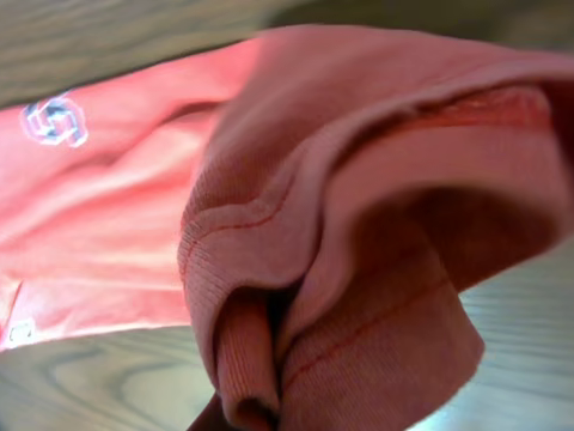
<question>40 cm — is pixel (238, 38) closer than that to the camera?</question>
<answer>yep</answer>
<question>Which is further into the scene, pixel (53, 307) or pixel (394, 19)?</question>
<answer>pixel (53, 307)</answer>
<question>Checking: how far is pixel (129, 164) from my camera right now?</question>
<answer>26.4 cm</answer>
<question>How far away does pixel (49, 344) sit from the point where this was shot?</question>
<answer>37.0 cm</answer>
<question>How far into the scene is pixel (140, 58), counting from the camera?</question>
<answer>23.9 cm</answer>
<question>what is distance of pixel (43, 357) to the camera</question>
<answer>38.1 cm</answer>
